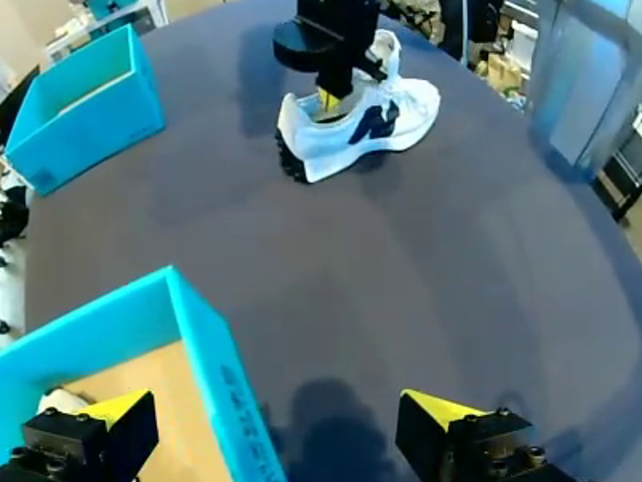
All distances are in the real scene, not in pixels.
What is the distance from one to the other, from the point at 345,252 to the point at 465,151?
0.275 metres

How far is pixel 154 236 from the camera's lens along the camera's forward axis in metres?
0.448

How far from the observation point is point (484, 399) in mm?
318

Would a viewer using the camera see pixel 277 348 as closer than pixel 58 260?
Yes

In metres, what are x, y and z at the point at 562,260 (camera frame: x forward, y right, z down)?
(0.399, 0.352, 0.019)

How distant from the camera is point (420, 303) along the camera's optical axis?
15.00 inches

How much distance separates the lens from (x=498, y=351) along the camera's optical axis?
345 millimetres

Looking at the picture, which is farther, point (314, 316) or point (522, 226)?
point (522, 226)

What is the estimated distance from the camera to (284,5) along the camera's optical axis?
881mm

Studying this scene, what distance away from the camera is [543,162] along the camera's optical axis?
0.493 m

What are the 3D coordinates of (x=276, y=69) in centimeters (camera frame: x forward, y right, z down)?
(65.1, -8.5, -36.5)

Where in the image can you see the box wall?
(250, 437)

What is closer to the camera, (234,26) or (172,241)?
(172,241)

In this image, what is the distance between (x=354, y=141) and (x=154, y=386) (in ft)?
1.347

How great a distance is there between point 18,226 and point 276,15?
193.0 cm

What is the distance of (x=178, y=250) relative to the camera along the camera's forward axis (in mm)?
433

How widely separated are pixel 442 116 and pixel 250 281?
434 mm

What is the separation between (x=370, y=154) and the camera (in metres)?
0.504
